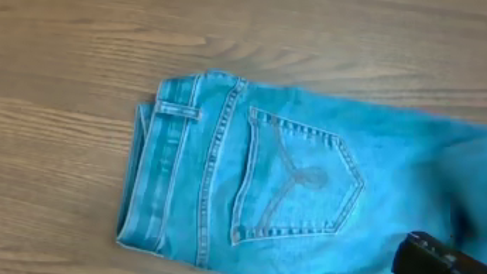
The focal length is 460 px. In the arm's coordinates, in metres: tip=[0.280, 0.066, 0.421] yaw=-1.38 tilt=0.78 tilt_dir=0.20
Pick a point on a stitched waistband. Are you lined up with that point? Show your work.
Stitched waistband: at (165, 117)
Spot straight below the gripper: (180, 239)
Error right in the picture ~ -0.019 m
Error up in the picture ~ 0.134 m
Picture right, in the arm's axes = (cos(yaw), sin(yaw)) = (cos(-1.38), sin(-1.38)) = (0.190, -0.982)
Picture up, in the arm's axes = (-sin(yaw), cos(yaw)) = (0.982, 0.190)
Move = error right * picture right + error up * picture up = -0.019 * (0.190, -0.982) + 0.134 * (0.982, 0.190) = (0.128, 0.044) m
New position = tip + move = (0.280, 0.066) + (0.128, 0.044) = (0.408, 0.110) m
Length of the move = sqrt(0.128**2 + 0.044**2) = 0.135 m
Lined up (within 0.02 m)? 0.135 >= 0.02, so no
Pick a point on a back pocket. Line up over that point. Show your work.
Back pocket: at (302, 182)
Spot straight below the gripper: (180, 239)
Error right in the picture ~ 0.134 m
Error up in the picture ~ 0.061 m
Picture right, in the arm's axes = (cos(yaw), sin(yaw)) = (cos(-1.38), sin(-1.38)) = (0.190, -0.982)
Picture up, in the arm's axes = (-sin(yaw), cos(yaw)) = (0.982, 0.190)
Move = error right * picture right + error up * picture up = 0.134 * (0.190, -0.982) + 0.061 * (0.982, 0.190) = (0.085, -0.120) m
New position = tip + move = (0.280, 0.066) + (0.085, -0.120) = (0.365, -0.054) m
Length of the move = sqrt(0.085**2 + (-0.120)**2) = 0.147 m
Lined up before moving (within 0.02 m)? 0.147 >= 0.02, so no
